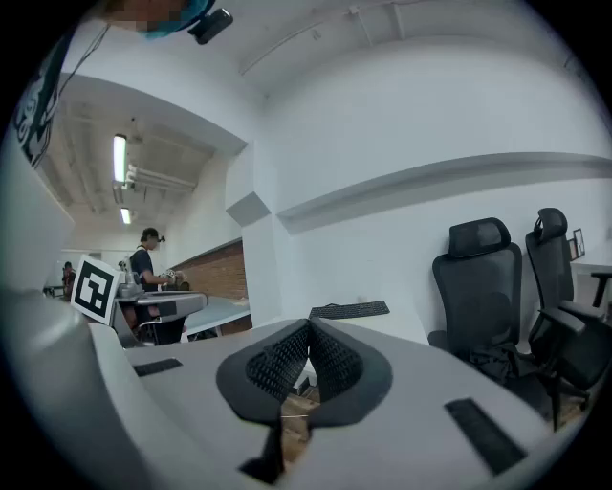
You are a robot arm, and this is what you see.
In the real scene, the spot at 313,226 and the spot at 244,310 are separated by 104.0 cm, point to point.
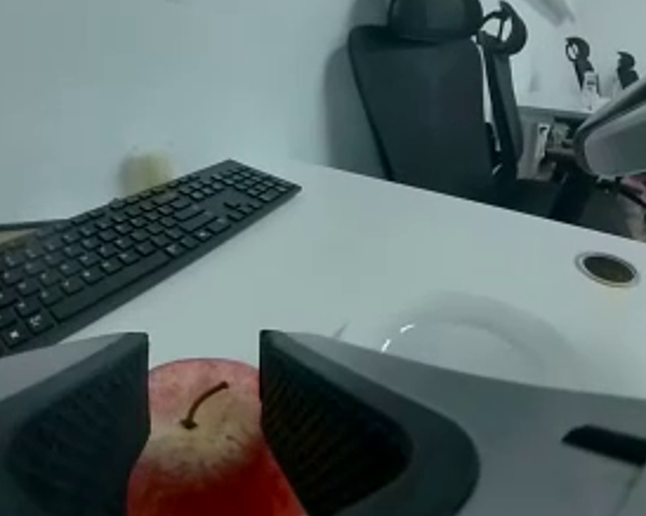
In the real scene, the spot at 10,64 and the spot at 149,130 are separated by 20.9 cm, point to point.
